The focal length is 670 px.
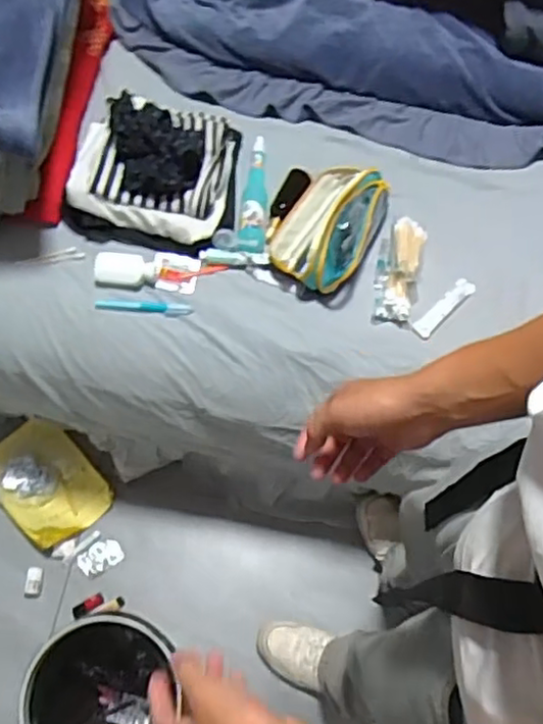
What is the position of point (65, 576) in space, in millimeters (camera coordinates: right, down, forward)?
(-414, 432, 1344)

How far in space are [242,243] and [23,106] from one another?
1.206 ft

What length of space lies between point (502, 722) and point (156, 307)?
78.6cm

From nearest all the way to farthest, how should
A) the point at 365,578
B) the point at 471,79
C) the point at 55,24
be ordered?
the point at 55,24 < the point at 471,79 < the point at 365,578

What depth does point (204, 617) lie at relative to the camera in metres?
1.33

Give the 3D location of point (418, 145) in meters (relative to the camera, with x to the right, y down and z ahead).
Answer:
(0.264, -0.388, 1.217)

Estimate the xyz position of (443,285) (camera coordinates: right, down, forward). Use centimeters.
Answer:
(27.6, -12.4, 108.9)

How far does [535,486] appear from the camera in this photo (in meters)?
0.38

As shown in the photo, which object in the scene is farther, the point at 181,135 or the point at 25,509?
the point at 25,509

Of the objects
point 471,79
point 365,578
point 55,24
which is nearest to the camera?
point 55,24

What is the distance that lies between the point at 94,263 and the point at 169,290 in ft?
0.41

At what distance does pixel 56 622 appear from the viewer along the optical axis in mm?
1308

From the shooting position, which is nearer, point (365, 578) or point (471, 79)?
point (471, 79)

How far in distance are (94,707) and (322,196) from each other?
0.97 metres

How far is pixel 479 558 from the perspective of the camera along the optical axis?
1.532 ft

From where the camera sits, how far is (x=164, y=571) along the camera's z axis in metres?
1.36

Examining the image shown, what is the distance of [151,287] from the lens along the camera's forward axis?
1069 millimetres

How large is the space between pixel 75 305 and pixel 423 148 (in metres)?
0.67

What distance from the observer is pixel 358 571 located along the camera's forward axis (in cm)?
138.7

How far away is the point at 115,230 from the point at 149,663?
70.2 centimetres

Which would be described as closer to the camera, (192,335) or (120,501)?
(192,335)

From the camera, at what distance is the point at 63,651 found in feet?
3.80

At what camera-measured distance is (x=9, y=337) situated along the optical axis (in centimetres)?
106.1
